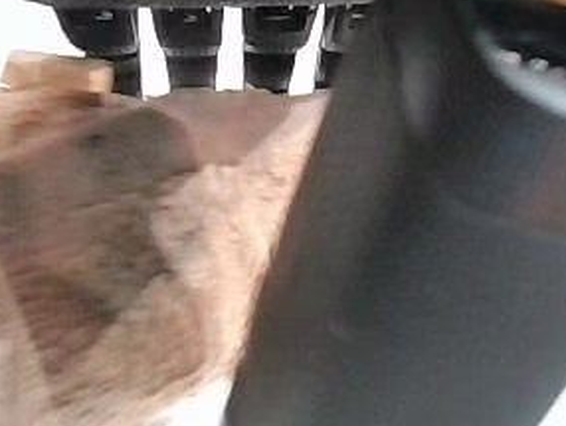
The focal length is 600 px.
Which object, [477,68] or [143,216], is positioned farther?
[143,216]

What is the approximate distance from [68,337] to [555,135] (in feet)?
0.30

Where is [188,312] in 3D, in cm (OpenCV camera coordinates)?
(-1.8, 1.9, 11.6)

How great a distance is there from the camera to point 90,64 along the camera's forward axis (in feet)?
0.43

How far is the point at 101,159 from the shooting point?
117 millimetres

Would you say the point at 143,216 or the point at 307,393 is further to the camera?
the point at 143,216

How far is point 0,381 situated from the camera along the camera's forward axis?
0.10 metres

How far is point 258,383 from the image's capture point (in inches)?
2.90

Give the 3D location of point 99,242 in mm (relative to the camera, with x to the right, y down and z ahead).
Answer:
(-35, 6, 112)

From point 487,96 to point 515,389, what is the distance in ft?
0.10

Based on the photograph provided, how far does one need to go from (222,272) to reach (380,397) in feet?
0.20

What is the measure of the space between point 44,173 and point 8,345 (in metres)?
0.03

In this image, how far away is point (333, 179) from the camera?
60mm

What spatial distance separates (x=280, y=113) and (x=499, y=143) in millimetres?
96

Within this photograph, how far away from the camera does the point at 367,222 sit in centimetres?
5.5

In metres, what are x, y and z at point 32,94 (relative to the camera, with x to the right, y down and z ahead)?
(-0.055, -0.026, 0.126)

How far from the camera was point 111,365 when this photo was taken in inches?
4.40

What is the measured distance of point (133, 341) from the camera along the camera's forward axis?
0.371 ft

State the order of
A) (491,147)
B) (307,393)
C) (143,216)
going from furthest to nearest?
(143,216)
(307,393)
(491,147)

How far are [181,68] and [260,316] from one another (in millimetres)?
95

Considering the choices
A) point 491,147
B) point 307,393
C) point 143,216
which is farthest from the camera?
point 143,216

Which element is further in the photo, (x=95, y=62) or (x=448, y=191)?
(x=95, y=62)

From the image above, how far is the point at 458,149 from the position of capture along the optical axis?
0.05 meters
